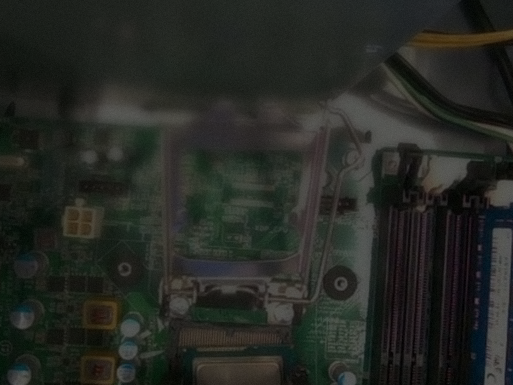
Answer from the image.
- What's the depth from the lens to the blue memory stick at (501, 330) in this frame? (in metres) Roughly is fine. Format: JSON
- {"result_m": 0.15}
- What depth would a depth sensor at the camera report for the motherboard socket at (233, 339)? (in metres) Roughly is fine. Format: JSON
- {"result_m": 0.16}
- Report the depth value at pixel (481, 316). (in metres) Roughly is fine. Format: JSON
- {"result_m": 0.16}
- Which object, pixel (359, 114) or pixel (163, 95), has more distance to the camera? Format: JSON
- {"result": "pixel (359, 114)"}
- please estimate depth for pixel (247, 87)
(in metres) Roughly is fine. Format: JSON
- {"result_m": 0.14}
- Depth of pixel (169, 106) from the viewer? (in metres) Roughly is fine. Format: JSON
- {"result_m": 0.16}
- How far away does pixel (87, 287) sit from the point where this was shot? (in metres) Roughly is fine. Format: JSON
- {"result_m": 0.16}
